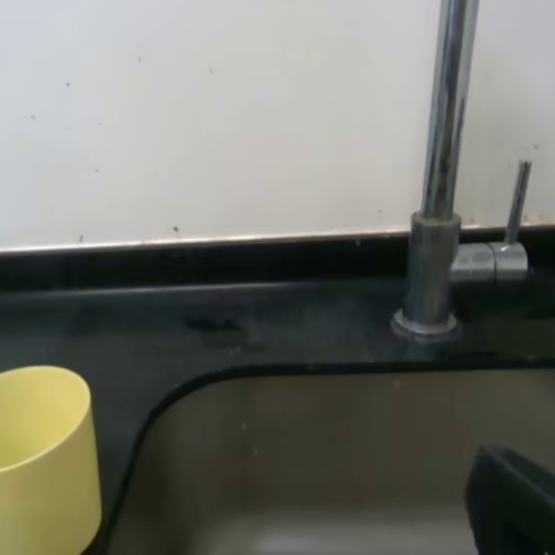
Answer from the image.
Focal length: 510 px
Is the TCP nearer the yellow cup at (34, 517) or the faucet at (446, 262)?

the yellow cup

